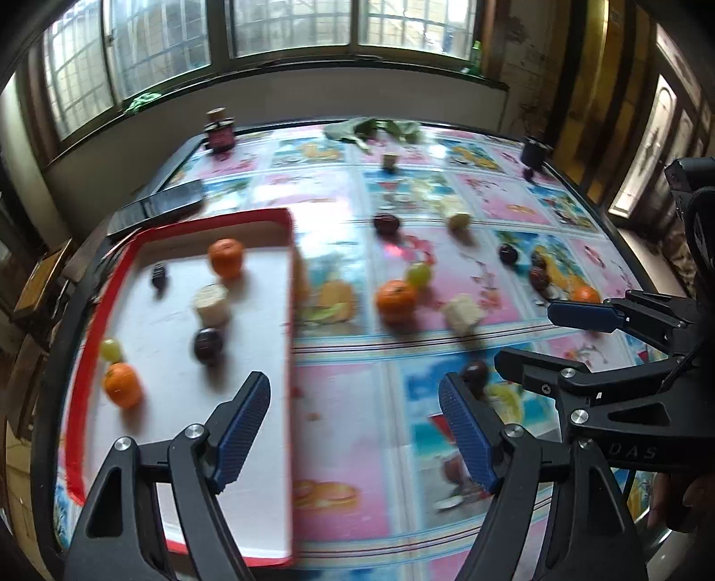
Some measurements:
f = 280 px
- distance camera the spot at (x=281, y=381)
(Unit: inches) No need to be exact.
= 7
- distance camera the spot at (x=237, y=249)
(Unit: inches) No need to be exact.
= 9
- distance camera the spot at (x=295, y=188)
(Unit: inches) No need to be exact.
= 13
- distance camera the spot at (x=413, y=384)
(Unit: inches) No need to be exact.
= 7
